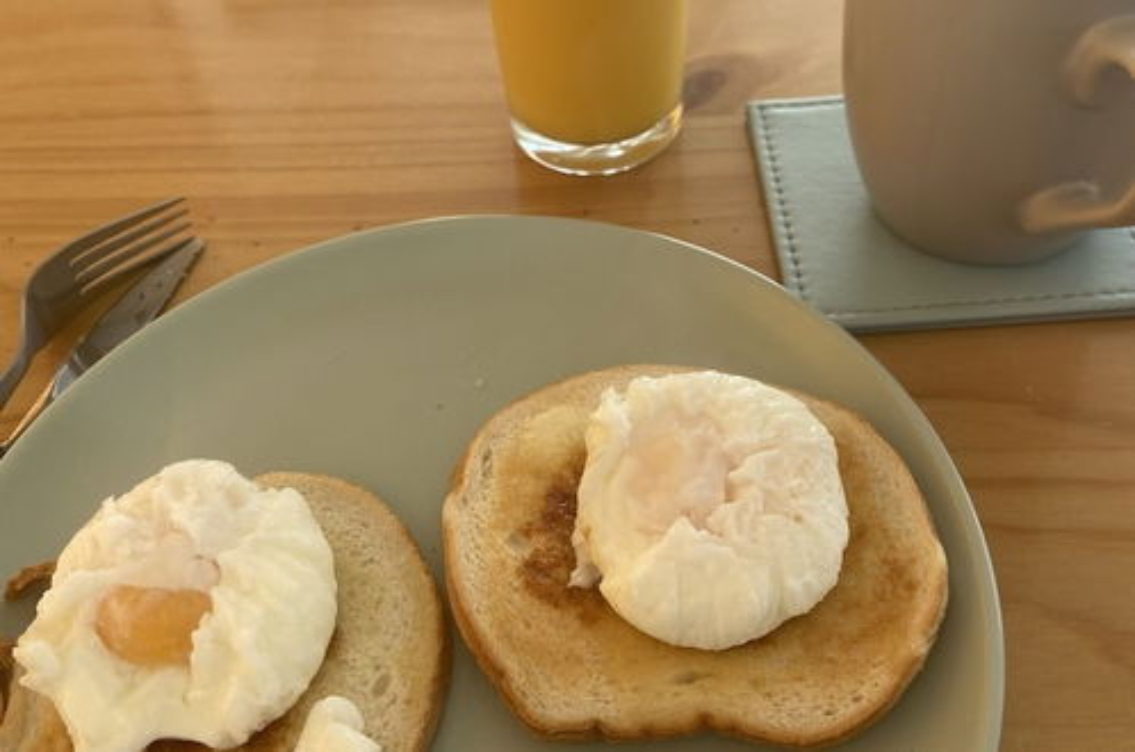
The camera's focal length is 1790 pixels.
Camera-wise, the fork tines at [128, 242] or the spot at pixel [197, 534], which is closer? spot at pixel [197, 534]
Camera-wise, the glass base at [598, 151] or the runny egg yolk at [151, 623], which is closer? runny egg yolk
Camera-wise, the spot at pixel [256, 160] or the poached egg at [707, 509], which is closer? poached egg at [707, 509]
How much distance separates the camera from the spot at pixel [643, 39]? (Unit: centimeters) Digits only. 59.5
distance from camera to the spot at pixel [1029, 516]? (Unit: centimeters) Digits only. 52.0
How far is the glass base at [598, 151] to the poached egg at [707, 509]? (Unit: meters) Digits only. 0.183
